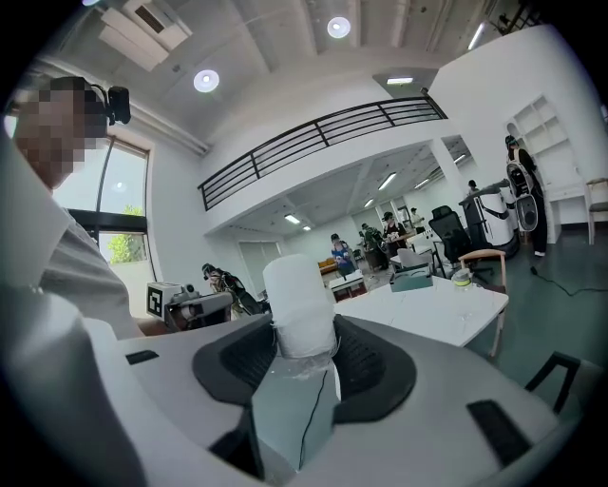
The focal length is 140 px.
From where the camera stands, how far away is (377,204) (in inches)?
213.12

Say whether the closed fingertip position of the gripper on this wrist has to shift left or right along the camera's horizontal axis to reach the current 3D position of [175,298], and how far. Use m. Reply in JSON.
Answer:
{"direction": "left", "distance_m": 0.246}

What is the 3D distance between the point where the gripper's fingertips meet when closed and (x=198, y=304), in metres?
0.220

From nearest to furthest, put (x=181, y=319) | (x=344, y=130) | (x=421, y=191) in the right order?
(x=181, y=319) < (x=344, y=130) < (x=421, y=191)

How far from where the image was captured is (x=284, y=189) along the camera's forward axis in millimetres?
2456

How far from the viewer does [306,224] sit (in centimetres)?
544.7

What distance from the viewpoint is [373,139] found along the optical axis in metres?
2.108

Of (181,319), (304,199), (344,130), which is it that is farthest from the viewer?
(304,199)

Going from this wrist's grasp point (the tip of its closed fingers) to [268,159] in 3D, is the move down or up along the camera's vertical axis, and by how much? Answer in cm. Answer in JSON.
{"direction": "up", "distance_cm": 184.0}

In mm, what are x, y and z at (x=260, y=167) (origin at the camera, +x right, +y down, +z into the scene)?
(-934, -1619, 2727)

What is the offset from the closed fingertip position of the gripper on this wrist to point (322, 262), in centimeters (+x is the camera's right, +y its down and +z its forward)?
(70.7, 67.5, 574.0)

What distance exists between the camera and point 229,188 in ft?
9.426

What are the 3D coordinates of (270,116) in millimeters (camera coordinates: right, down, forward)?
(-823, -3014, 2655)

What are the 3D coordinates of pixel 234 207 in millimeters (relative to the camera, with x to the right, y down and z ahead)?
(-1420, -746, 2650)

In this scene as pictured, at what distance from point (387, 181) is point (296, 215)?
119.67 inches

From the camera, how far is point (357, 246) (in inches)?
217.09

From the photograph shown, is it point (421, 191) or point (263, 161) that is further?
point (421, 191)

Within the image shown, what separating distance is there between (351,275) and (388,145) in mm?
2467

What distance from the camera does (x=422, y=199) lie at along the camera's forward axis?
196.01 inches

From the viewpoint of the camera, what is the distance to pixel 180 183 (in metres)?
2.473

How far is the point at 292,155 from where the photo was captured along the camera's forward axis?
2.602 meters

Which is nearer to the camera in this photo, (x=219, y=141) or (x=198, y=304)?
(x=198, y=304)

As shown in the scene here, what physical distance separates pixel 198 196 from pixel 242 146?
5.287 ft

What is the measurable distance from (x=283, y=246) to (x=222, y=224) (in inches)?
130.33

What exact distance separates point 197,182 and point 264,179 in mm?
2047

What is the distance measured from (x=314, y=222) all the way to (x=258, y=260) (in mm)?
2524

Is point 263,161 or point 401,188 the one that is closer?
point 263,161
